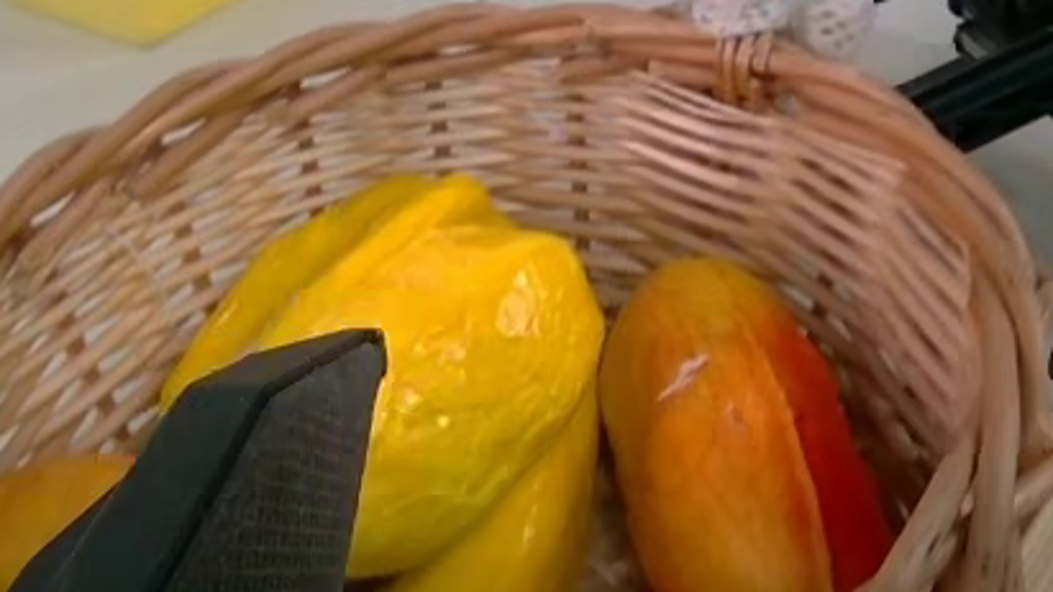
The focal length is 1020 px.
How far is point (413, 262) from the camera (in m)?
0.18
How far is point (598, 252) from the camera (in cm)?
26.2
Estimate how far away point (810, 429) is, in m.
0.19
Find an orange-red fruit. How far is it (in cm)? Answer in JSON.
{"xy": [736, 460], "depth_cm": 18.5}
